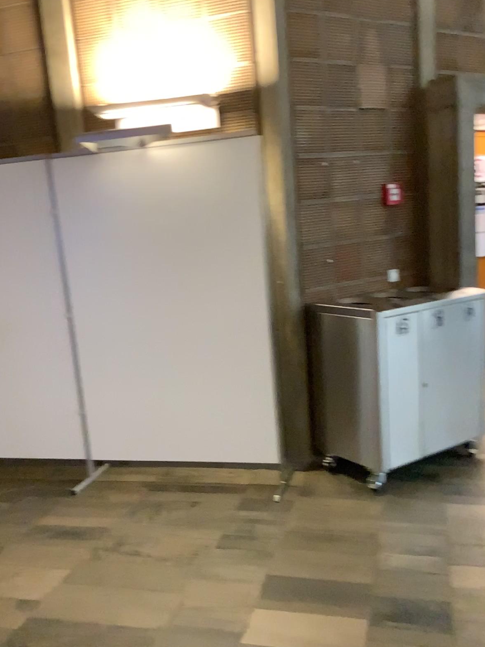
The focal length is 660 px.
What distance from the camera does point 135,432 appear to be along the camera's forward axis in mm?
3944

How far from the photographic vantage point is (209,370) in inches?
147

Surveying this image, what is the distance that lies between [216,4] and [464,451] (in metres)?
2.95

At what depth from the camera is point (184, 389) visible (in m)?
3.80

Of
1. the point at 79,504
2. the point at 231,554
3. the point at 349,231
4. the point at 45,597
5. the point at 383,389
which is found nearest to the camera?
the point at 45,597

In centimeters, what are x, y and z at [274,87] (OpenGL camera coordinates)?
(17, 126, -360)

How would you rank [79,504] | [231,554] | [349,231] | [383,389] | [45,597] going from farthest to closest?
[349,231] > [79,504] > [383,389] > [231,554] > [45,597]

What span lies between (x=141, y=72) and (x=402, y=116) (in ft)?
5.37

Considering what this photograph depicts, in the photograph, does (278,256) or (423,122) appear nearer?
(278,256)

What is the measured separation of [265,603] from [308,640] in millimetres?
289

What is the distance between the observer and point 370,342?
3.38 metres

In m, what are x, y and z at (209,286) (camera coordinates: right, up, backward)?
(-0.18, 0.20, -3.65)

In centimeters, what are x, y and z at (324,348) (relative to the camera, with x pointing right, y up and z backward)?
(48, -15, -387)

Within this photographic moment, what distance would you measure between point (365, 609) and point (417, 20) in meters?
3.50

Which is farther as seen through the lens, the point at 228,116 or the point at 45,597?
the point at 228,116

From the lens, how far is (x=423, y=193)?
4.32 meters

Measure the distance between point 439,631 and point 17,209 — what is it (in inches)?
122

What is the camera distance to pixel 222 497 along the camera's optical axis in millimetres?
3630

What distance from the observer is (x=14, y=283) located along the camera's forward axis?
3964 millimetres

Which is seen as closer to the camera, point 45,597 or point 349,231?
point 45,597

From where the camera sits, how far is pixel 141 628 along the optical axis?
2490mm

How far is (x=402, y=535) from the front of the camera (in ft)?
10.1

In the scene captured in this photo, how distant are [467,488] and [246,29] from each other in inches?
108
